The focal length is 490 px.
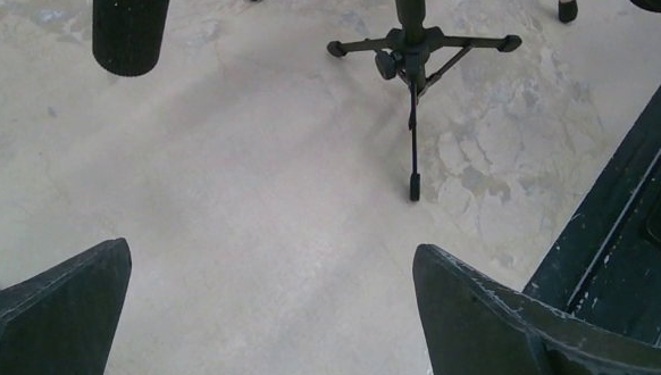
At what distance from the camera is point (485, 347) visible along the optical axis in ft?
0.318

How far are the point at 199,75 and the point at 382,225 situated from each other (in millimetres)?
207

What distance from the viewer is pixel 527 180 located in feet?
1.508

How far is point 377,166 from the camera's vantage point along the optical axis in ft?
1.404

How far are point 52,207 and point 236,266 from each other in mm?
142

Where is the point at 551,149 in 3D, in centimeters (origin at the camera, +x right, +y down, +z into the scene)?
(21.0, -3.7, 48.2)

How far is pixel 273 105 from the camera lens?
43.1 cm

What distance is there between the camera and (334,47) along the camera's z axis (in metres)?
0.469

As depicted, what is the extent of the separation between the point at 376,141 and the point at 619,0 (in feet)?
1.342

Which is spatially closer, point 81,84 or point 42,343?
point 42,343

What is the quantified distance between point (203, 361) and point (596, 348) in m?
0.295

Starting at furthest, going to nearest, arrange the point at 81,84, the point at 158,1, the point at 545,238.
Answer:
the point at 545,238, the point at 81,84, the point at 158,1

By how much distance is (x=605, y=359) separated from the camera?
0.223 ft

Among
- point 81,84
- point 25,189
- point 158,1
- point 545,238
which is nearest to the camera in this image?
point 158,1

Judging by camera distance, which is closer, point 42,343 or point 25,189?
point 42,343

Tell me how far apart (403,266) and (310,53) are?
21.9 centimetres

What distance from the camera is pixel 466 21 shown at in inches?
21.19

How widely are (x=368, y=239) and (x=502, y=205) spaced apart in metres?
0.130

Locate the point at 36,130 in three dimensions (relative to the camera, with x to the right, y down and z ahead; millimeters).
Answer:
(-233, -45, 369)

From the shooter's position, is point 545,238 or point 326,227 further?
point 545,238

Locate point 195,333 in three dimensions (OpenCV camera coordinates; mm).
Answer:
(-93, 100, 332)

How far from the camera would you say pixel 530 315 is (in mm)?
93

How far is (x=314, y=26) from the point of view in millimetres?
485
